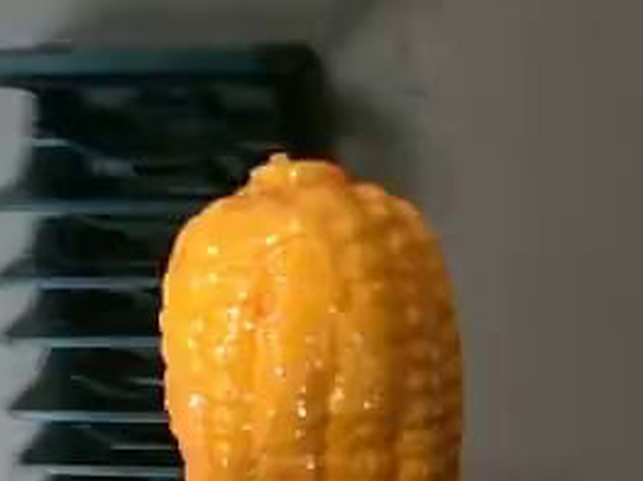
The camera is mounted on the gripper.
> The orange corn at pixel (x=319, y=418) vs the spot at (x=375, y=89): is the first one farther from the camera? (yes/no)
no
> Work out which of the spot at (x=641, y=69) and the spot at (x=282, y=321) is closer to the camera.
the spot at (x=282, y=321)
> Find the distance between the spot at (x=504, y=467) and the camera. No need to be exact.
about 43 cm
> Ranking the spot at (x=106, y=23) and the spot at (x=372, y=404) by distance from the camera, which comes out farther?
the spot at (x=106, y=23)
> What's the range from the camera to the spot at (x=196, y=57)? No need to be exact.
about 34 cm
